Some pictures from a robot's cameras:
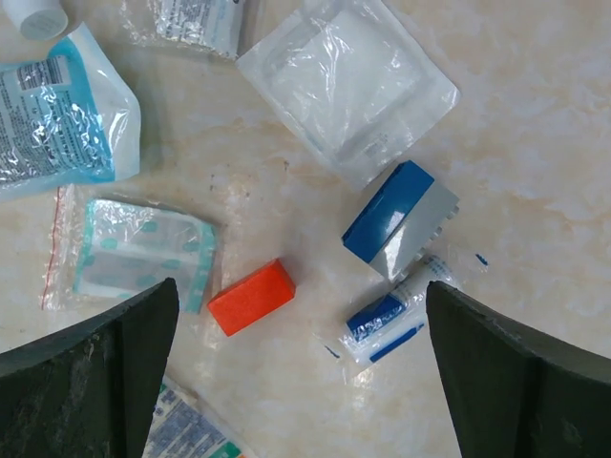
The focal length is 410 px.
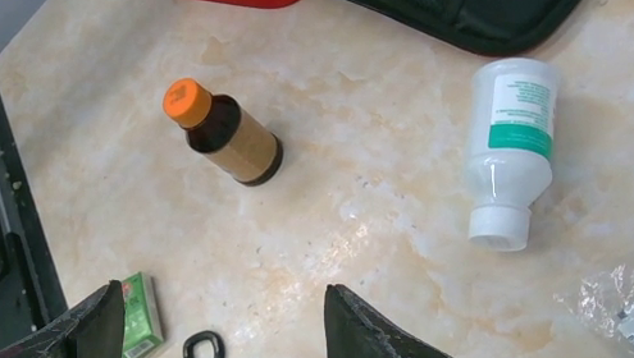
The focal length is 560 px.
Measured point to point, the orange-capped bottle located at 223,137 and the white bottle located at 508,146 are 6.8 in apart.
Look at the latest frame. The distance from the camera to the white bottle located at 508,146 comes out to 11.9 in.
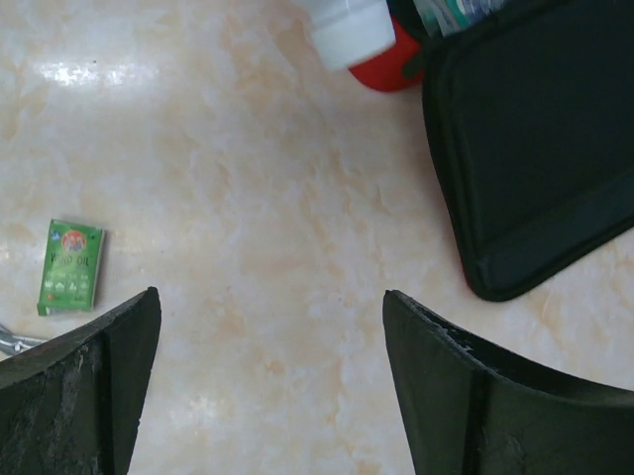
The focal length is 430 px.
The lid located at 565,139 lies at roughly 13.2 in from the camera.
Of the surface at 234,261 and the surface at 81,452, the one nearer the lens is the surface at 81,452.
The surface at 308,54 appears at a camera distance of 13.8 in.
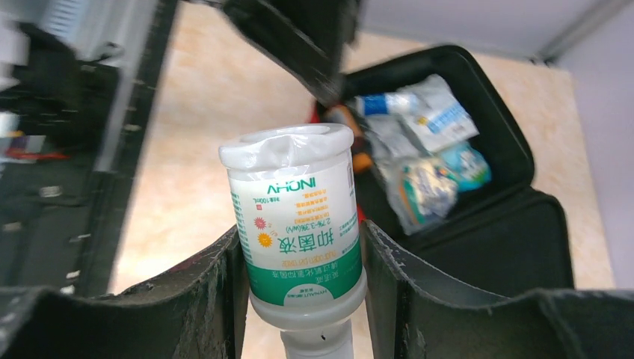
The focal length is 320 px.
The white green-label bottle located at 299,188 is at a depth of 3.8 in.
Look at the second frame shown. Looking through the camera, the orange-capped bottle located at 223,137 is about 14.4 in away.
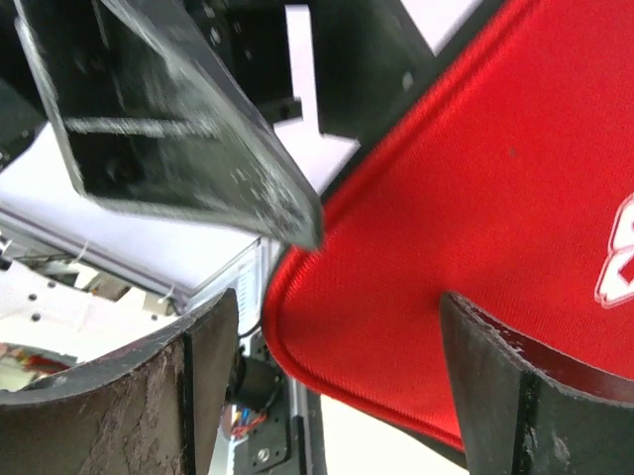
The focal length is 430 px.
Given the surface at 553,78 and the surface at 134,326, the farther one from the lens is the surface at 134,326.
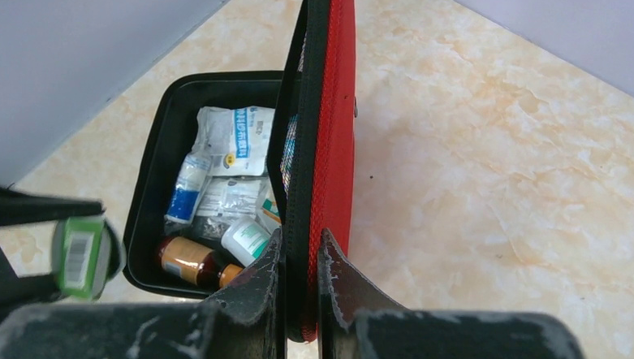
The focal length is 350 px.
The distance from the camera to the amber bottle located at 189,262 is 14.8 in.
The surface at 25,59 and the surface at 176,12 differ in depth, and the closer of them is the surface at 25,59.
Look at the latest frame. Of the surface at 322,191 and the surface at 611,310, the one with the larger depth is the surface at 611,310.
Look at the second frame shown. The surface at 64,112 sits 22.9 in from the camera.
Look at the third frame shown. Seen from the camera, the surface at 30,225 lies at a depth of 11.5 in.
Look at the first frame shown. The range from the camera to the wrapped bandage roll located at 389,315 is 9.9 in.
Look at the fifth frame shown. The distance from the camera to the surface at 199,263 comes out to 33.6 in.
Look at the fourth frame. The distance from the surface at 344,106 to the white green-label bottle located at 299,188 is 14.5 in.
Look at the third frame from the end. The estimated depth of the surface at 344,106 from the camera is 17.6 in.
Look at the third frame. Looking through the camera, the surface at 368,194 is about 14.1 in away.
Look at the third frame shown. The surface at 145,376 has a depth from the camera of 5.1 in.
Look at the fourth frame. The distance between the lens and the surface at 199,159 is 17.3 in.
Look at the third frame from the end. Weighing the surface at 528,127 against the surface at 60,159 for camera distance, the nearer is the surface at 60,159.
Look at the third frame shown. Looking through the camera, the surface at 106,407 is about 3.8 in away.
